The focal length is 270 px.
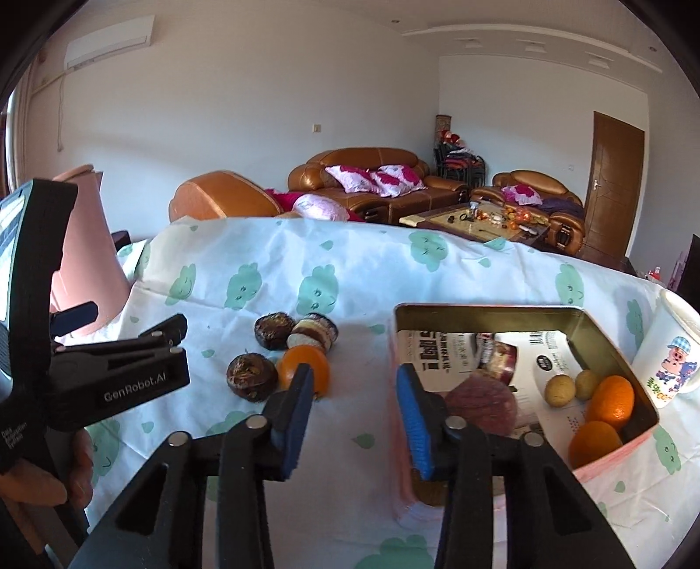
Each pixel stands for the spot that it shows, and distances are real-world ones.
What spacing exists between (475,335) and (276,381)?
6.75 inches

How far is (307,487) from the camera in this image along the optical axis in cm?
12.8

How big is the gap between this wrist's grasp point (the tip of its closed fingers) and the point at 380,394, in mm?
71

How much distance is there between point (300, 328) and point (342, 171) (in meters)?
2.404

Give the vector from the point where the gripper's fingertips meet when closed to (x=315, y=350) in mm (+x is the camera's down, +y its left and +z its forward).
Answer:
(-1, 28, 59)

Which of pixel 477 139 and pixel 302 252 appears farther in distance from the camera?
pixel 477 139

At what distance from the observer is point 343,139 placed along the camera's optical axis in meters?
2.674

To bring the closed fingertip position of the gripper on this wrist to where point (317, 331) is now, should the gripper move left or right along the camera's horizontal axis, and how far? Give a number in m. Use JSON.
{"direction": "left", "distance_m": 0.029}

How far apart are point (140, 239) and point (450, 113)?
4.629m

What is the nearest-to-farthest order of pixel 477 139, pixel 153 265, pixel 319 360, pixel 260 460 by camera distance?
pixel 260 460 < pixel 319 360 < pixel 153 265 < pixel 477 139

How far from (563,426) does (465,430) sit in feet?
0.510

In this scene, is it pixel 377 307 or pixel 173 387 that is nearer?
pixel 173 387

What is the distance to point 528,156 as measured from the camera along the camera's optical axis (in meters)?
2.944

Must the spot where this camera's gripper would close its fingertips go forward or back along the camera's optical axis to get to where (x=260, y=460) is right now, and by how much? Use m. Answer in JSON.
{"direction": "back", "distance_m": 0.067}

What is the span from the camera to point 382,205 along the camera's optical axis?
2149mm

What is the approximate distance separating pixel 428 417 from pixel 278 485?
4.34 inches

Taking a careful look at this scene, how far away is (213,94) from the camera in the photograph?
1.550 m

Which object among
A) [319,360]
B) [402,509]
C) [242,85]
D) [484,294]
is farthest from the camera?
[242,85]

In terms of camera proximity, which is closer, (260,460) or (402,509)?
(260,460)

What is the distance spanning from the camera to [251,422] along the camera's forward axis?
7.3 centimetres

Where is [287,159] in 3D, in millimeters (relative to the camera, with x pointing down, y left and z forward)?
(-1421, 660, 2358)

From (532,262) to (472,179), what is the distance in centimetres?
390.9

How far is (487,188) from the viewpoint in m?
3.004

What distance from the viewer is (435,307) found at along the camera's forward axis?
20.4 cm

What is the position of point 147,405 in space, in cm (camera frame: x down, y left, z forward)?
(8.6, 16.9, 16.0)

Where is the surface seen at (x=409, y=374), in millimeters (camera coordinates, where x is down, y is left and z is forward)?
(29, -22, 104)

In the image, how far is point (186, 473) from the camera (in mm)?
50
